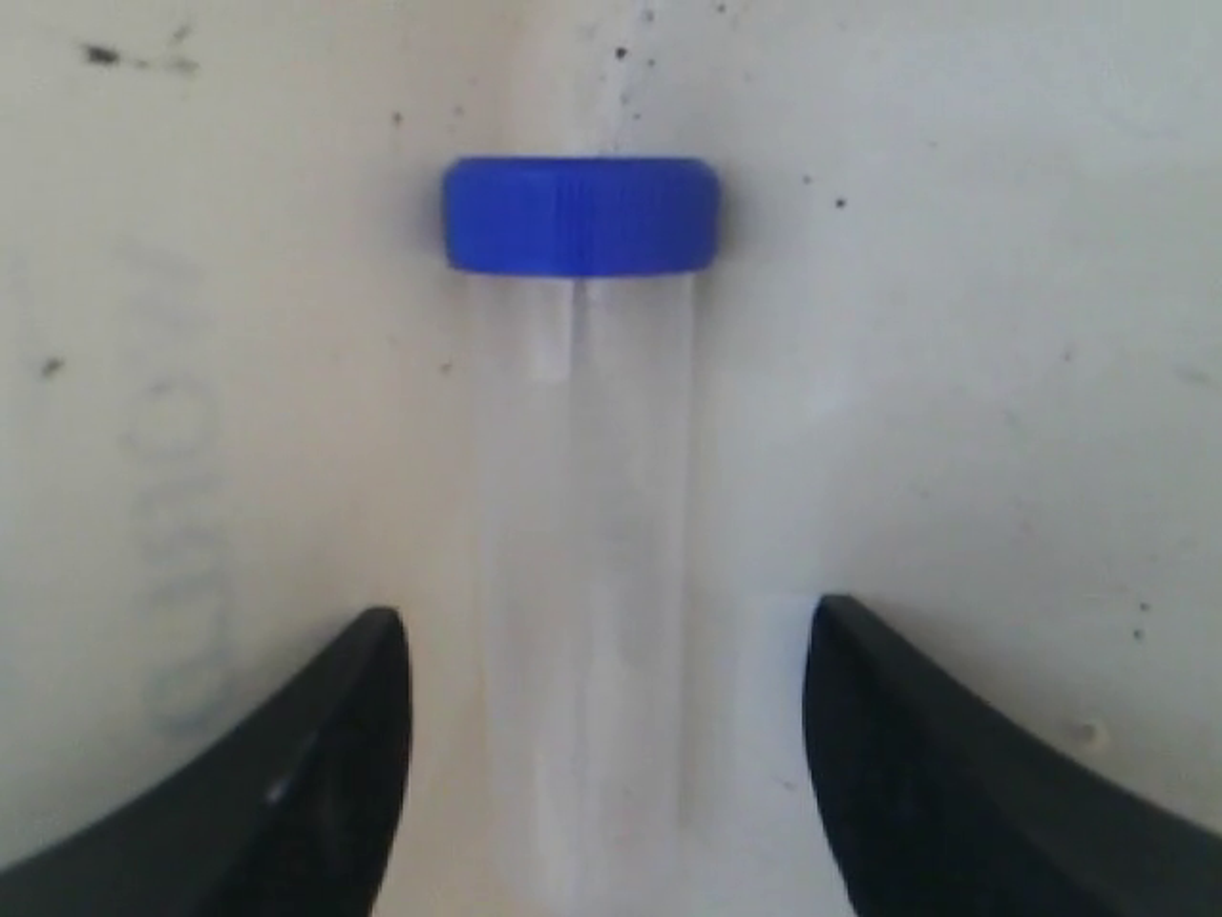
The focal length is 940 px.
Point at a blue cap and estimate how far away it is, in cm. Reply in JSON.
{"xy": [524, 218], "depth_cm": 9.8}
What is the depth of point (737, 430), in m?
0.12
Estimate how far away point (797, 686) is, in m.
0.12
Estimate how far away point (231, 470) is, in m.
0.10
